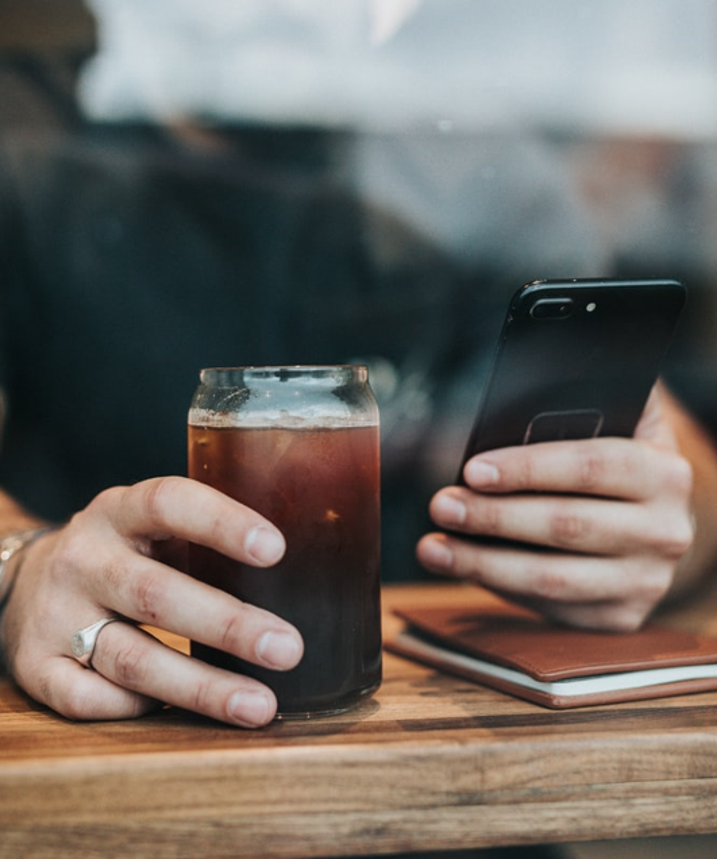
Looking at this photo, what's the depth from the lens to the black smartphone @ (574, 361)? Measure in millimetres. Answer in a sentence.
The distance between the lens and the black smartphone @ (574, 361) is 625 mm.
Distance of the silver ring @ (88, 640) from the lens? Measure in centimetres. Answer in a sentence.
The silver ring @ (88, 640) appears at a camera distance of 56.9 cm.
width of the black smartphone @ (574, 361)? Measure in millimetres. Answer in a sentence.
The black smartphone @ (574, 361) is roughly 81 mm across.
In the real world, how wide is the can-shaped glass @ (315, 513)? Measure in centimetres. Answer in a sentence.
Measured across, the can-shaped glass @ (315, 513) comes to 7.6 cm.
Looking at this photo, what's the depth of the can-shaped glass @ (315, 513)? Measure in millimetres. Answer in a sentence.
The can-shaped glass @ (315, 513) lies at roughly 550 mm from the camera.
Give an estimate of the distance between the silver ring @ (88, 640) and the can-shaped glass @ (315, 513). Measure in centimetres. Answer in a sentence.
Measured point to point, the silver ring @ (88, 640) and the can-shaped glass @ (315, 513) are 10.8 cm apart.
